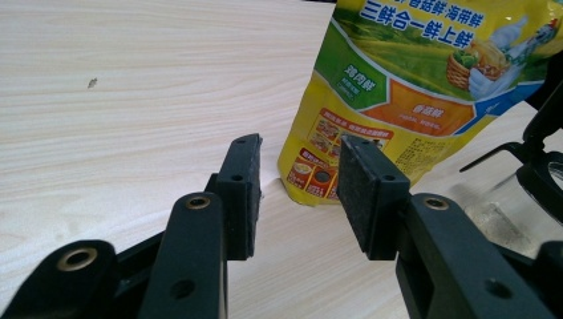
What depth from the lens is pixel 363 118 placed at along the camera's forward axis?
18.5 cm

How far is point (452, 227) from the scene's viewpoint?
65mm

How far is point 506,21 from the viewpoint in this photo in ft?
0.49

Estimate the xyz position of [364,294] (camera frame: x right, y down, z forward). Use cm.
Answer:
(6.1, 9.9, 21.1)

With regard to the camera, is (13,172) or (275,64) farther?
(275,64)

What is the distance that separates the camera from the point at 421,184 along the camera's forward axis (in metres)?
0.31

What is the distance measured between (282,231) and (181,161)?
0.10m

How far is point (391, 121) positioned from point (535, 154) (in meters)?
0.16

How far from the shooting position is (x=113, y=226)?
0.19 meters

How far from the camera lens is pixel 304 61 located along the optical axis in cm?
40.4

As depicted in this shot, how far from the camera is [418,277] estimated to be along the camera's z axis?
7.2 centimetres

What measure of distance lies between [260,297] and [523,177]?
0.23 meters

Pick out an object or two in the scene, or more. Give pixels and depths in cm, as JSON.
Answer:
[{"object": "pouch", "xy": [426, 87], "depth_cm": 16.9}]

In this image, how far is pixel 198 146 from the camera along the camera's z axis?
25.5cm

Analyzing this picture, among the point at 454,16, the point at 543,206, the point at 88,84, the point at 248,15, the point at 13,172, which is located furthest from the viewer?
the point at 248,15

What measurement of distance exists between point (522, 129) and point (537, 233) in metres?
0.31

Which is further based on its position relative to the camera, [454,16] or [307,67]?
[307,67]

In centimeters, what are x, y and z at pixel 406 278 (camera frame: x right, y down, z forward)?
(3.2, 3.1, 7.4)
